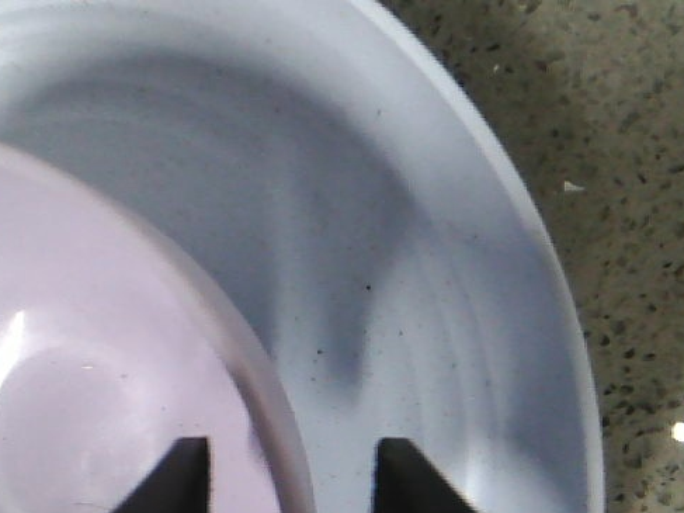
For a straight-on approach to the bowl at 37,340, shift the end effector 56 millimetres to the left and 11 millimetres up.
